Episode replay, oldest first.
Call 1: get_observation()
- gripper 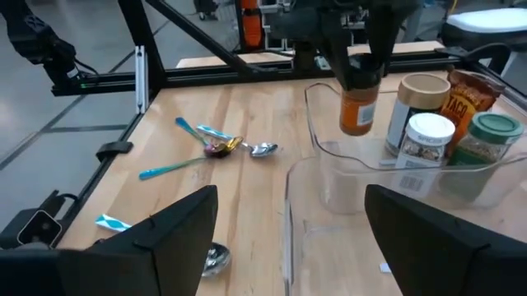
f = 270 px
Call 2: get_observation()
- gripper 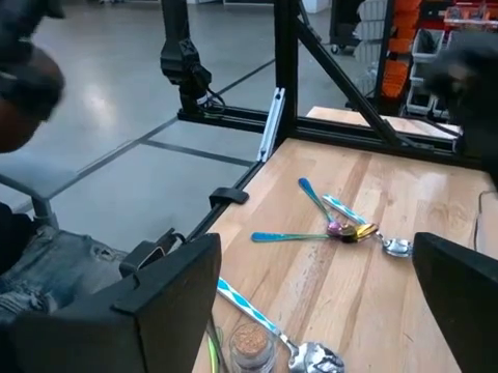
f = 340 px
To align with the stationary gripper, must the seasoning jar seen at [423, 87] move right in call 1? No.
